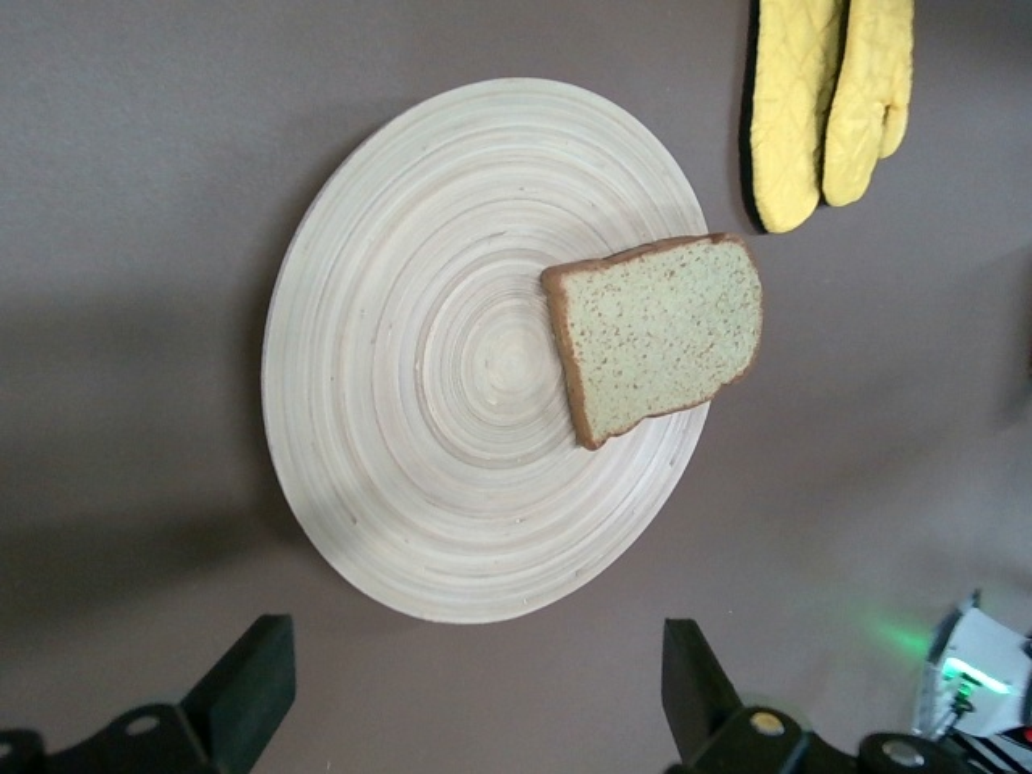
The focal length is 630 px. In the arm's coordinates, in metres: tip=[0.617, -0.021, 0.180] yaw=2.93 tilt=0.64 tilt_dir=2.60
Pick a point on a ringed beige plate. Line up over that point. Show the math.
Ringed beige plate: pixel (436, 474)
Where the gripper would land: (301, 455)
Error right in the picture ≈ 0.074 m
Error up in the picture ≈ -0.035 m
Picture right, in the arm's axes = (cos(yaw), sin(yaw)) = (cos(2.93), sin(2.93)) = (-0.978, 0.210)
Picture up, in the arm's axes = (-sin(yaw), cos(yaw)) = (-0.210, -0.978)
Move = error right × picture right + error up × picture up = 0.074 × (-0.978, 0.210) + (-0.035) × (-0.210, -0.978) = (-0.065, 0.050) m
New position = tip + move = (0.617, -0.021) + (-0.065, 0.050) = (0.552, 0.029) m
Length of the move = √((-0.065)² + 0.050²) = 0.082 m
Lined up already (within 0.02 m)? 0.082 ≥ 0.02, so no
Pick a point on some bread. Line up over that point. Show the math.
Bread: pixel (657, 323)
Where the gripper would land: (301, 455)
Error right in the picture ≈ 0.218 m
Error up in the picture ≈ 0.037 m
Picture right, in the arm's axes = (cos(yaw), sin(yaw)) = (cos(2.93), sin(2.93)) = (-0.978, 0.210)
Picture up, in the arm's axes = (-sin(yaw), cos(yaw)) = (-0.210, -0.978)
Move = error right × picture right + error up × picture up = 0.218 × (-0.978, 0.210) + 0.037 × (-0.210, -0.978) = (-0.221, 0.010) m
New position = tip + move = (0.617, -0.021) + (-0.221, 0.010) = (0.396, -0.011) m
Length of the move = √((-0.221)² + 0.010²) = 0.221 m
Lined up already (within 0.02 m)? 0.221 ≥ 0.02, so no
